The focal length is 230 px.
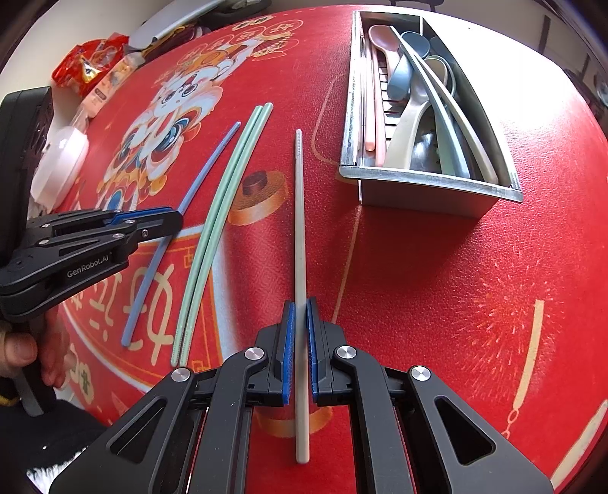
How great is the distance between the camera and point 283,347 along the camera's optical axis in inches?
3.19

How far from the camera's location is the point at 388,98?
0.155 meters

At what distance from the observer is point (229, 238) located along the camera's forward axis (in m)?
0.155

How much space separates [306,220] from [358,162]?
51 millimetres

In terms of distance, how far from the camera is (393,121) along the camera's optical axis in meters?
0.147

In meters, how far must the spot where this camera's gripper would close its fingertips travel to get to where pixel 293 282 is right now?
0.020

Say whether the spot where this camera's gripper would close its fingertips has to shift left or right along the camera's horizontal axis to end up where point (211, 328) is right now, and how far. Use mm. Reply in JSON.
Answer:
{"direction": "left", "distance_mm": 59}

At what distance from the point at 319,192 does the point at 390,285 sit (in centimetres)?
7.2

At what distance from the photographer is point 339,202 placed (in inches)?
5.58

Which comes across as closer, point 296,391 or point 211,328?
point 296,391

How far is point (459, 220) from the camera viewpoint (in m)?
0.118

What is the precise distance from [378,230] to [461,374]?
0.099 m

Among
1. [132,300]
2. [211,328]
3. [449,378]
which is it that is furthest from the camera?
[132,300]

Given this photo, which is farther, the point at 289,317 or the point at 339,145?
the point at 339,145

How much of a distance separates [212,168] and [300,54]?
19.0 cm

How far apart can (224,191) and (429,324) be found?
0.161 metres

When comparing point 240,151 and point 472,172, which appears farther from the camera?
point 240,151

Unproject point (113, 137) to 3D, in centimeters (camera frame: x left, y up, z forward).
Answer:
(35.3, 21.8, 29.9)

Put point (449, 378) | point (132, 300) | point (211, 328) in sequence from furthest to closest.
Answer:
point (132, 300)
point (211, 328)
point (449, 378)

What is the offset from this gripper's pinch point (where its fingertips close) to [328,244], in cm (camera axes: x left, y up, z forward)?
(-1.6, 4.1, 0.7)

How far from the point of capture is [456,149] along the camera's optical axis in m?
0.102

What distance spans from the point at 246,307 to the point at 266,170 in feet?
0.319

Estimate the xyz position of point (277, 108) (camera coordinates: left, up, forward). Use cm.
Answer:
(2.0, 13.1, 18.4)

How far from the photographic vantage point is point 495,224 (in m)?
0.110

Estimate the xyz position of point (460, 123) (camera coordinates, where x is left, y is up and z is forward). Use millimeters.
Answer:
(-101, 81, 105)

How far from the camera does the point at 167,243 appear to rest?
17.0cm

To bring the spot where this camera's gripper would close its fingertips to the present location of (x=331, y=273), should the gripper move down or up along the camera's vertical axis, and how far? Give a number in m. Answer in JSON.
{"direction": "up", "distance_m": 0.025}
